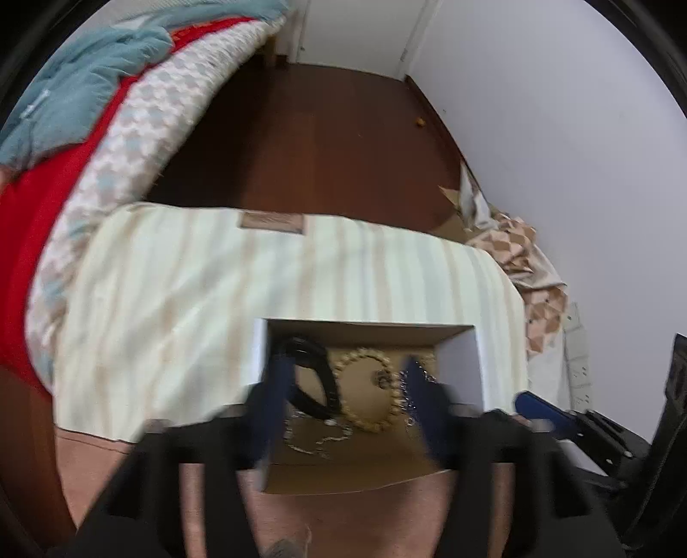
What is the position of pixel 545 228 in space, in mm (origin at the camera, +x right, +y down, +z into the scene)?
(689, -215, 694)

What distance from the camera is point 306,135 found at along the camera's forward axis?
3.353 feet

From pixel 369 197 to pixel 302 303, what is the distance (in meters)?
0.788

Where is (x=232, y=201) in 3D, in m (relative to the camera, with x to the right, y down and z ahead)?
(-0.383, -0.302, 0.798)

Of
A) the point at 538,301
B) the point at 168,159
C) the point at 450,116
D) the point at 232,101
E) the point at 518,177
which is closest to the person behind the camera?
the point at 168,159

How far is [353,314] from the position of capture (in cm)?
26.0

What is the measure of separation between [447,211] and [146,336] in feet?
3.597

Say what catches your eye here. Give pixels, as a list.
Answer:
- bead bracelet [369,386]

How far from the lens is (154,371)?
0.185m

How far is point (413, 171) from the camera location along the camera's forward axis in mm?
1073

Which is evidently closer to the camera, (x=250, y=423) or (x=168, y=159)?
(x=250, y=423)

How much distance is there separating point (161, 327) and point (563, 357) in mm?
965

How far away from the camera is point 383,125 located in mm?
1194

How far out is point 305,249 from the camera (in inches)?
10.76

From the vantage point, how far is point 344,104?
3.964 feet

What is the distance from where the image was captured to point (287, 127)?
1023 mm

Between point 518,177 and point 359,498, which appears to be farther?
point 518,177

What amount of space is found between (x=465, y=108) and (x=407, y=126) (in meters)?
0.356
